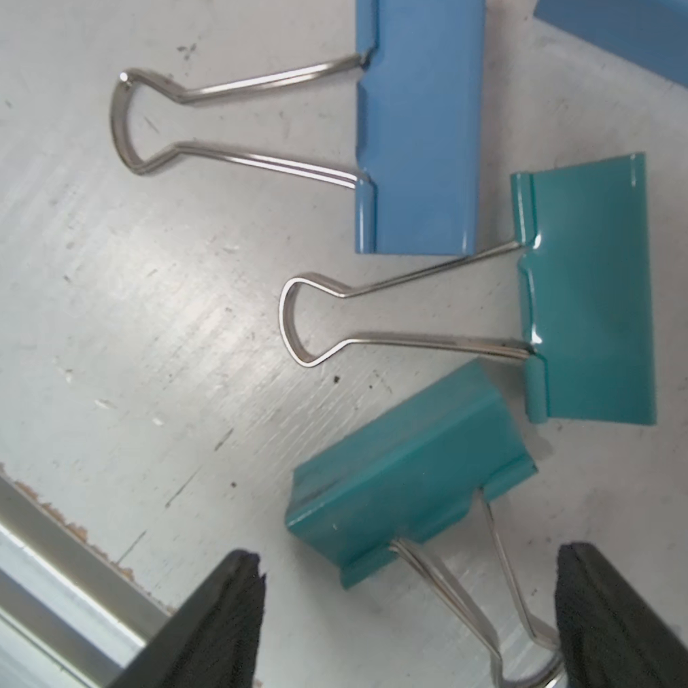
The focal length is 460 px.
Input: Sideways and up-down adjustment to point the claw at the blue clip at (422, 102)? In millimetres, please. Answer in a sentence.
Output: To line the gripper up with the blue clip at (422, 102), it should move 6 mm to the right and 80 mm up.
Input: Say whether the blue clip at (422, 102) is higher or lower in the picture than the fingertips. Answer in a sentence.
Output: In the picture, the blue clip at (422, 102) appears higher than the fingertips.
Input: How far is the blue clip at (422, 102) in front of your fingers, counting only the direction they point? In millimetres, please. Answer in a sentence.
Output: The remaining forward travel before the fingers are even with the blue clip at (422, 102) is 34 mm.
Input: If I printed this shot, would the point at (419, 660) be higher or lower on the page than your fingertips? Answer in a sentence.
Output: The point at (419, 660) is lower in the shot.
